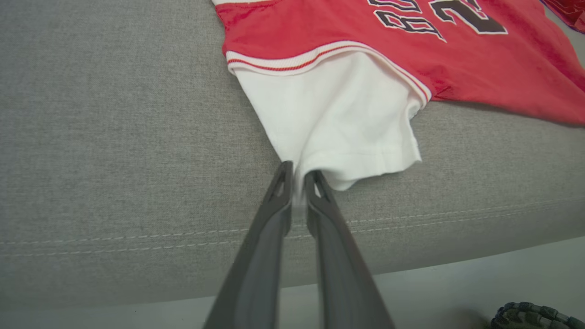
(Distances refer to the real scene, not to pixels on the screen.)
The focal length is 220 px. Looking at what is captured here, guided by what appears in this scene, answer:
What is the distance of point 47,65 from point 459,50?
1.061 feet

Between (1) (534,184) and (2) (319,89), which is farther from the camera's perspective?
(1) (534,184)

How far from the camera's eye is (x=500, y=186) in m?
0.170

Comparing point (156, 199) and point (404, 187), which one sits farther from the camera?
point (404, 187)

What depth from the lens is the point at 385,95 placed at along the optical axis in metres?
0.145

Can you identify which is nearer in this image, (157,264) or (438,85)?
(157,264)

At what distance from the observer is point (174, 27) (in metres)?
0.162

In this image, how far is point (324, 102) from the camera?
0.140m

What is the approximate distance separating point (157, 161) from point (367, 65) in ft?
0.468

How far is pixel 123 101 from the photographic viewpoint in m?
0.136

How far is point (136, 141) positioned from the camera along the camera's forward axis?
0.430ft

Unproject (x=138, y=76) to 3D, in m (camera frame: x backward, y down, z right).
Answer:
(-0.143, -0.051, -0.099)

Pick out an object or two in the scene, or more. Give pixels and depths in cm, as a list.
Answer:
- white sleeve (338, 119): 12.4 cm

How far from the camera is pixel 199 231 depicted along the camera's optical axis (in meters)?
0.129

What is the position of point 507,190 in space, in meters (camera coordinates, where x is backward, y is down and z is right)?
(-0.171, 0.028, 0.172)

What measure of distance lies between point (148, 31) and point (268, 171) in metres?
0.133

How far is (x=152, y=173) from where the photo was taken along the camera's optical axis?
128 mm

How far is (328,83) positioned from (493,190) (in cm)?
15.4
